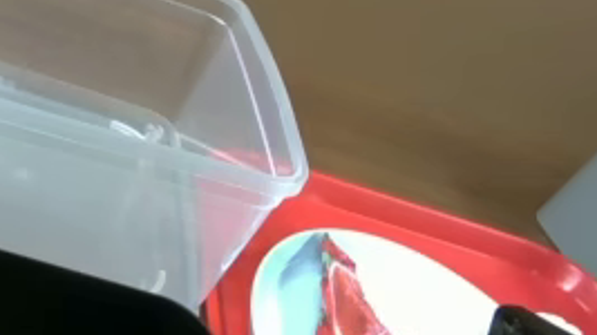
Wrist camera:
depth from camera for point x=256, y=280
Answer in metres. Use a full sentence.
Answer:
Point x=256, y=280 has a depth from the camera of 0.354 m.
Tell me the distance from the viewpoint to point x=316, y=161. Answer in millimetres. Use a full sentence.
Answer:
Looking through the camera, point x=316, y=161 is about 531 mm away.
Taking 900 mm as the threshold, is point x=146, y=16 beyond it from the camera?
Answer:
no
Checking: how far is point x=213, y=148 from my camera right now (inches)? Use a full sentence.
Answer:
The distance from the camera to point x=213, y=148 is 14.7 in.
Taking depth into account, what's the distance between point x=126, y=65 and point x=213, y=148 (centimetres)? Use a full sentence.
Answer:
In the real scene, point x=126, y=65 and point x=213, y=148 are separated by 9.4 cm, point to point.
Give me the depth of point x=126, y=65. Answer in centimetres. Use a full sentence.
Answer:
Along the camera's viewing axis, point x=126, y=65 is 42.4 cm out.
